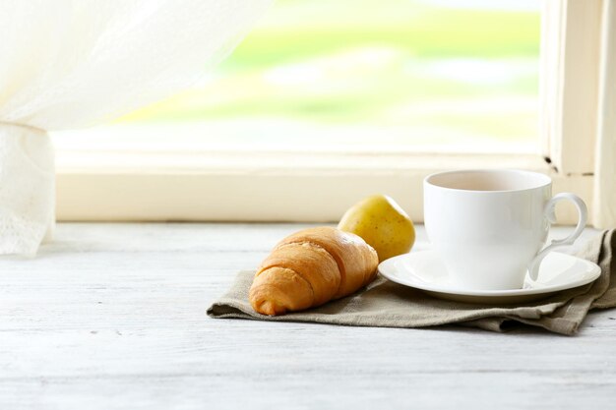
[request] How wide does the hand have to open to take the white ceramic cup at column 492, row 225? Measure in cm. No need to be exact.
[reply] 10 centimeters
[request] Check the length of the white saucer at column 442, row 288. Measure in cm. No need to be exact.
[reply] It's about 15 centimeters long.
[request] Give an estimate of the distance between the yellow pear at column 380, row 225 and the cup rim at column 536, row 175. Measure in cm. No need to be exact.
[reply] roughly 14 centimeters
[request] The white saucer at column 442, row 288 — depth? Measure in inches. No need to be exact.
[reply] The camera is 35 inches from the white saucer at column 442, row 288.
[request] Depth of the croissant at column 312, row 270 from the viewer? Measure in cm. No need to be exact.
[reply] Around 88 centimeters.
